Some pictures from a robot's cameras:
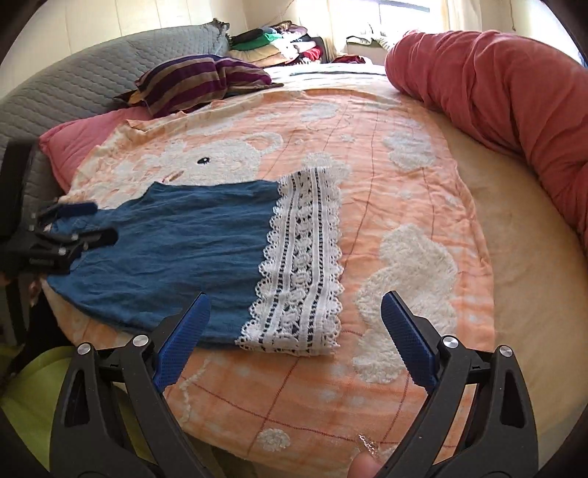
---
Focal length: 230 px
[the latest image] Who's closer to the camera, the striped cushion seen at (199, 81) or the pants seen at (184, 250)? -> The pants.
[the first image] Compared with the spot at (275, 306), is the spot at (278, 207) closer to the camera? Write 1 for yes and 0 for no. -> 0
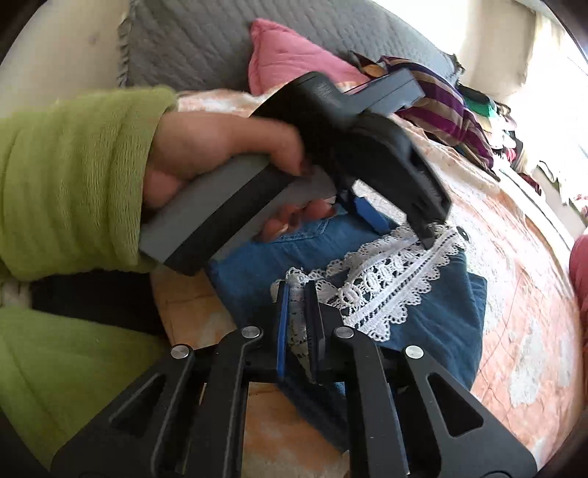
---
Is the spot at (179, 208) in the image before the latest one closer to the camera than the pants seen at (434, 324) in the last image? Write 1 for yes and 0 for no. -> 0
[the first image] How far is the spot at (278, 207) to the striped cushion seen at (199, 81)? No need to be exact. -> ~80 cm.
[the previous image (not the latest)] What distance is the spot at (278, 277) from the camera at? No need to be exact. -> ~18 cm.
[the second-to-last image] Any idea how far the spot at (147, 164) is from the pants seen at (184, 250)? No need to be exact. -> ~41 cm.
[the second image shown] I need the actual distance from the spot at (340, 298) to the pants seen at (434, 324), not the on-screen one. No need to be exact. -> ~8 cm.
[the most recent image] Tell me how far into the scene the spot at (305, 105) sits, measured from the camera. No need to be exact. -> ~9 cm.
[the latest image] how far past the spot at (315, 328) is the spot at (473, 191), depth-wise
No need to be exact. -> ~34 cm.
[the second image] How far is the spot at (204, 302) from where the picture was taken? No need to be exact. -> ~16 cm.
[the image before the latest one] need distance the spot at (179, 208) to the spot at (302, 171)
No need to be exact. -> ~17 cm.
